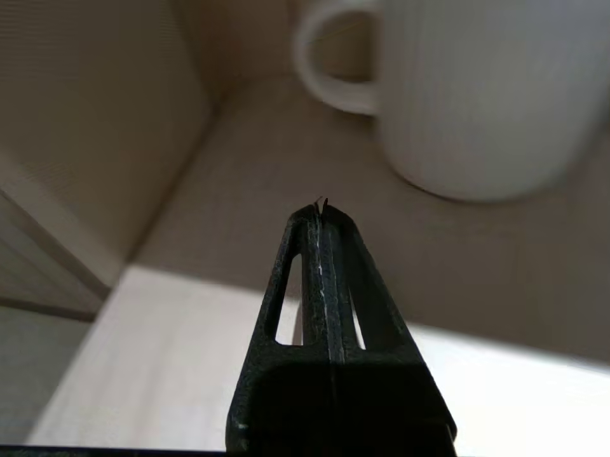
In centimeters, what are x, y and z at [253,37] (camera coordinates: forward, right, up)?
(25.1, -3.2, 11.7)

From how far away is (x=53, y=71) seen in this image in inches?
6.29

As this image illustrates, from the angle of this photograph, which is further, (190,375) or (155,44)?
(155,44)

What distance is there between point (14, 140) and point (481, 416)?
193 millimetres

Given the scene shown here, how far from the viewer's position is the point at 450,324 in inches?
6.29

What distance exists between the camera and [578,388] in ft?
0.465

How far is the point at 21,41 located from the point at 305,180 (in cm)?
13.2

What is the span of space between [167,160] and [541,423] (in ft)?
0.665

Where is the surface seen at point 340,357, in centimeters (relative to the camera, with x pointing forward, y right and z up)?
(7.8, 0.7, -2.4)

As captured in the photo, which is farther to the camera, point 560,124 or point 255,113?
point 255,113

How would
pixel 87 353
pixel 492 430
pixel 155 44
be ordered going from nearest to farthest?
pixel 492 430
pixel 87 353
pixel 155 44

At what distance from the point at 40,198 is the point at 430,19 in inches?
6.34

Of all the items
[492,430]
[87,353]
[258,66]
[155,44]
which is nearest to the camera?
[492,430]

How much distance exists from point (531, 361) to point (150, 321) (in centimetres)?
15.2

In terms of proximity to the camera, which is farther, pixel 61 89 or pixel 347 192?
pixel 347 192

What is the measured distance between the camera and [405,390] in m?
0.073

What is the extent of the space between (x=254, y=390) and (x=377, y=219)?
0.131m

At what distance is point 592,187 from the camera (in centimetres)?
19.0

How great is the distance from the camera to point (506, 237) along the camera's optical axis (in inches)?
7.06

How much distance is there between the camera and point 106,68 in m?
0.185

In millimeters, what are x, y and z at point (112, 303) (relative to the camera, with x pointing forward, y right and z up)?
(190, -91, -36)

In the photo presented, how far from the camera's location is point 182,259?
196 millimetres

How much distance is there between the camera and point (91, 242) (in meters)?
0.188
